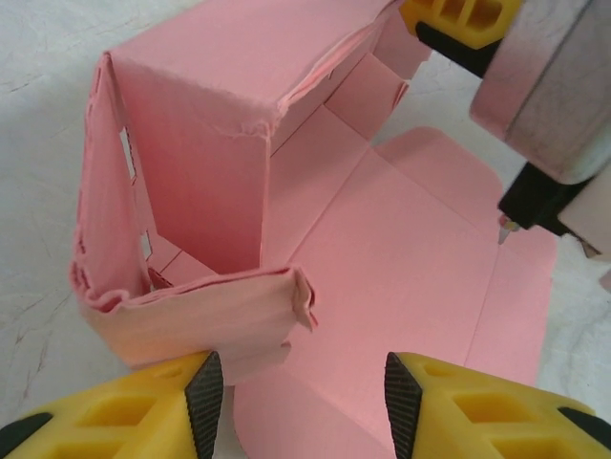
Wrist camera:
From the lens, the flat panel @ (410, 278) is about 20.1 cm away.
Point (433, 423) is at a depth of 6.3 cm.
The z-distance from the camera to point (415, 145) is 24.8 cm.
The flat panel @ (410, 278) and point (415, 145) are 9.7 cm apart.
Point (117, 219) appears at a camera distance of 7.3 cm.
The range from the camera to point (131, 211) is 8.0 cm.
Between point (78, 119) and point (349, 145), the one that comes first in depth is point (78, 119).
